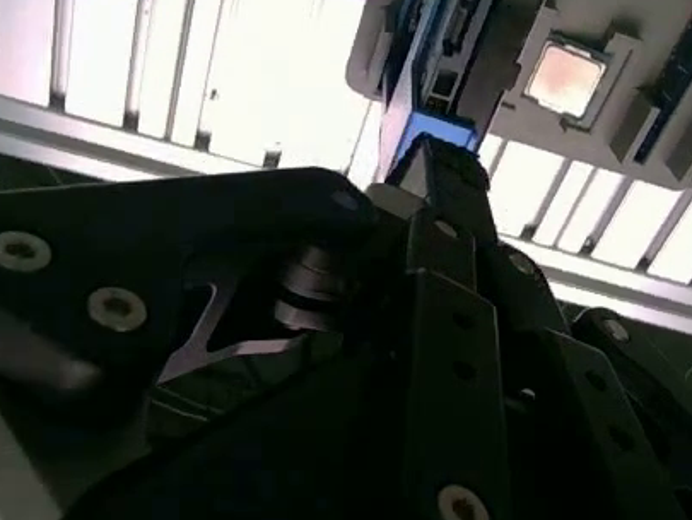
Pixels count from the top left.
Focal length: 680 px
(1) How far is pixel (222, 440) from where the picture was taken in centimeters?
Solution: 7.4
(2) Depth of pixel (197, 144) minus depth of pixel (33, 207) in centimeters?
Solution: 30.5
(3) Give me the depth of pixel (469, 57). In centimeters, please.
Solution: 18.9
